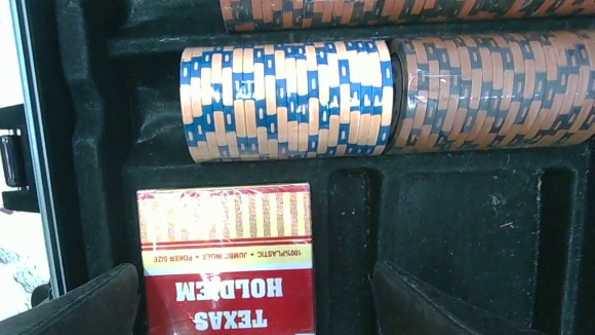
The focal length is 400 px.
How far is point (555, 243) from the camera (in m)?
0.170
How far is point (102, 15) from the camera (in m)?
0.138
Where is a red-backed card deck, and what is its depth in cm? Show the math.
Location: (227, 252)
Opposite edges: (148, 305), (313, 298)
Span in pixels = √((313 − 148)² + (305 − 298)²) = 165 px
Actual span ≈ 6.4 cm
Distance = focal length × actual span ÷ span in pixels = 400 × 6.4 ÷ 165 = 15.5 cm
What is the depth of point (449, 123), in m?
0.132
